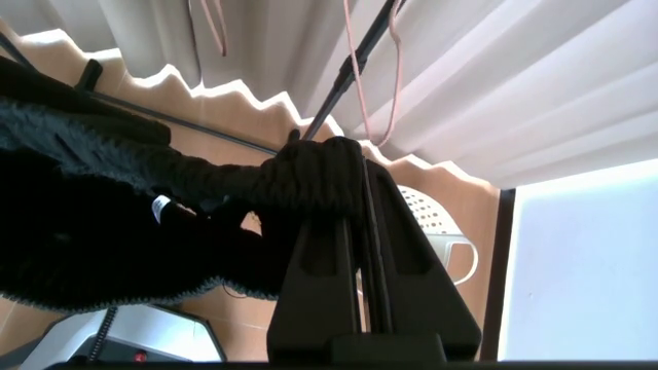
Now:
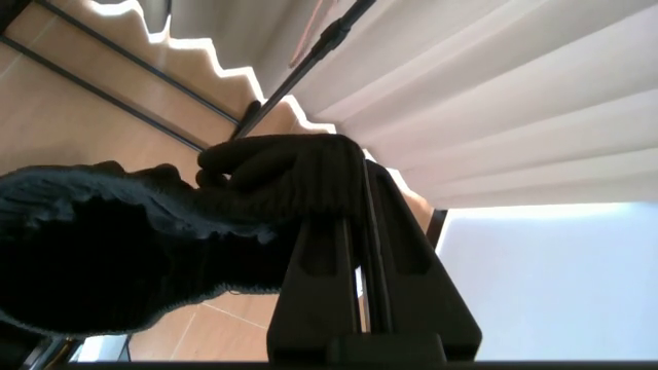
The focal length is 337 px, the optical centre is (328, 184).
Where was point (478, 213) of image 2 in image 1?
[551, 185]
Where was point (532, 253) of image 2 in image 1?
[626, 220]
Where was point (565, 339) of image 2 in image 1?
out of view
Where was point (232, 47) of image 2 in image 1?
[262, 85]
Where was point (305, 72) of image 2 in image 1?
[333, 103]
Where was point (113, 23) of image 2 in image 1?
[157, 92]
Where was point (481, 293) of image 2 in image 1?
[575, 273]
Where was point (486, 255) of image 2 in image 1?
[571, 230]
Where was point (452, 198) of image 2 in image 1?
[518, 175]
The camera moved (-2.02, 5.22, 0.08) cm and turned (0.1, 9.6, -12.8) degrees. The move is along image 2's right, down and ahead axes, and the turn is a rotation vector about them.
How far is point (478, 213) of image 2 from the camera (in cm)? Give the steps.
In image 1: (551, 185)
Lens distortion: small
Corrected for the turn = (551, 185) rotated by (-0.1, -9.6, 12.8) degrees = (473, 225)
Shift in y = 225 - 213 = 12 px
Pixels from centre = 225 - 184 = 41 px
Depth = (focal length * move down - pixels from centre * move ahead) / shift = (337 * 5.22 - 41 * 0.08) / 12 = (1759.14 - 3.28) / 12 = 1755.86 / 12 = 146.3 cm
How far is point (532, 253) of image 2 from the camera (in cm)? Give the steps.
In image 1: (626, 220)
Lens distortion: small
Corrected for the turn = (626, 220) rotated by (-0.1, -9.6, 12.8) degrees = (525, 268)
Shift in y = 268 - 253 = 15 px
Pixels from centre = 268 - 184 = 84 px
Depth = (focal length * move down - pixels from centre * move ahead) / shift = (337 * 5.22 - 84 * 0.08) / 15 = (1759.14 - 6.72) / 15 = 1752.42 / 15 = 116.8 cm
